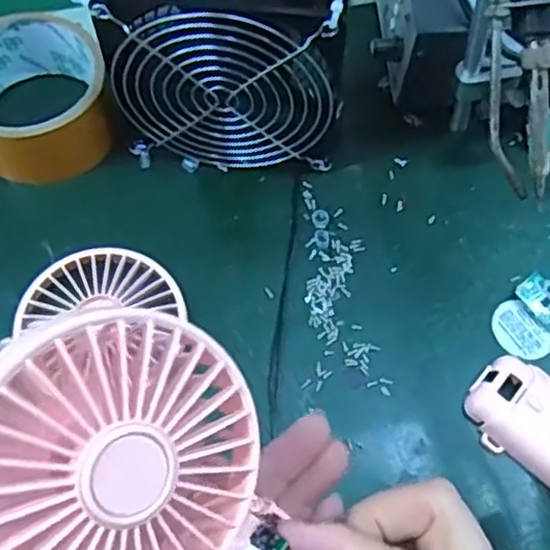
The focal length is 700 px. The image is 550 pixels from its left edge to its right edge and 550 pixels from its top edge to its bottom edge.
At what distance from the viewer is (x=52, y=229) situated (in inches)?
15.66

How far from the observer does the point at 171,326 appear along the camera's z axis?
200 mm

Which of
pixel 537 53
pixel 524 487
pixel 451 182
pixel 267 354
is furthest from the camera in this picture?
pixel 451 182

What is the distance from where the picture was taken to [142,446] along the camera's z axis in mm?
192

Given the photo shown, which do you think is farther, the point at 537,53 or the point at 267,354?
the point at 267,354

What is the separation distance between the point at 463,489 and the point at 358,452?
0.175ft

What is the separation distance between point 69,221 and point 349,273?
0.162m

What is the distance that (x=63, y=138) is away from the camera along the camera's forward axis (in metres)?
0.393

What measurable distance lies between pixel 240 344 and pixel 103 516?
7.56 inches

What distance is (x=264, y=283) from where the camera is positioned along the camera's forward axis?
388 mm

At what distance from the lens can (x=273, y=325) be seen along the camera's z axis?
37.7 centimetres

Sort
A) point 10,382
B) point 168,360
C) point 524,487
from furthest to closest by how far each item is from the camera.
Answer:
point 524,487 → point 168,360 → point 10,382

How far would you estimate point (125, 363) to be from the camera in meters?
0.191

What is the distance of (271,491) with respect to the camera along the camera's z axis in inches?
9.90

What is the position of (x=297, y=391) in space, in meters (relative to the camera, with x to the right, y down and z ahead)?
(0.012, 0.060, 0.361)

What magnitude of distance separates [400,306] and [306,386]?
0.069m

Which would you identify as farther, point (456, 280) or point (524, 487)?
point (456, 280)

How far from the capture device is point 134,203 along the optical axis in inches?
16.05

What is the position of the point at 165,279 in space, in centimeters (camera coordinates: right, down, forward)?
(-5.9, 0.2, 37.9)

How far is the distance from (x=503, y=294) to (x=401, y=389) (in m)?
0.079

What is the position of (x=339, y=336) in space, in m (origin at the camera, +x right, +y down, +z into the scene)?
(0.035, 0.033, 0.375)

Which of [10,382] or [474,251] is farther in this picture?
[474,251]

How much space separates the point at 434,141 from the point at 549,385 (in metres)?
0.160
